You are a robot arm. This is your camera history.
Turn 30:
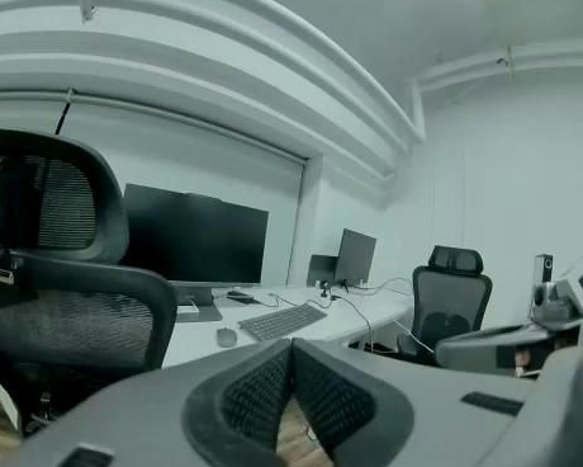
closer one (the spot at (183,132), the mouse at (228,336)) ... the mouse at (228,336)
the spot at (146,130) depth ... 90.7 centimeters
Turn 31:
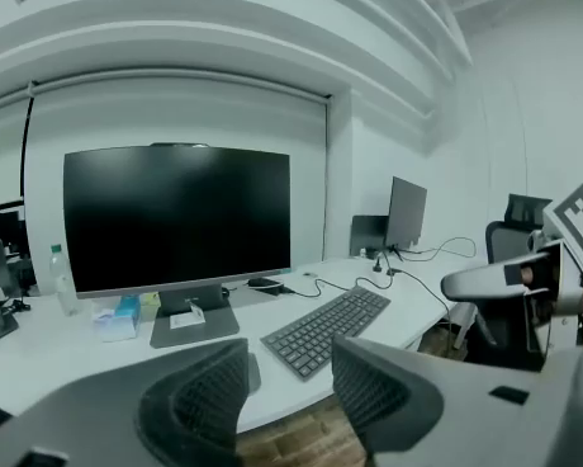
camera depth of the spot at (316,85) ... 99.4 centimeters
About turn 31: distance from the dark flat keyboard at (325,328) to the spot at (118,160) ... 58.5 centimeters
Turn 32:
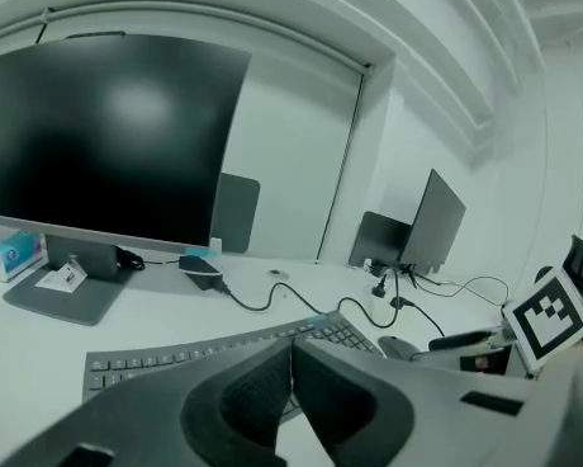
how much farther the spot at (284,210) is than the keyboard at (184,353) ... 70.4 centimeters
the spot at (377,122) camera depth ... 75.8 centimeters
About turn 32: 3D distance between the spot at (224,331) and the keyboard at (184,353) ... 9.3 centimeters
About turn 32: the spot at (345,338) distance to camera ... 30.4 centimeters
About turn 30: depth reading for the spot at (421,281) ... 106.0 centimeters
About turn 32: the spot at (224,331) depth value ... 27.5 centimeters
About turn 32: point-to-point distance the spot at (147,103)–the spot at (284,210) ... 71.5 centimeters
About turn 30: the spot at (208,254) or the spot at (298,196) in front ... the spot at (208,254)
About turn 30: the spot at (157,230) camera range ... 54.9 centimeters
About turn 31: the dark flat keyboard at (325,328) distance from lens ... 41.3 centimeters
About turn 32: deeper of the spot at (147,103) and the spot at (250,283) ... the spot at (250,283)
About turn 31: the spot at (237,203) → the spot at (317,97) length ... 104.9 centimeters
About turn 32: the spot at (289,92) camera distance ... 75.3 centimeters
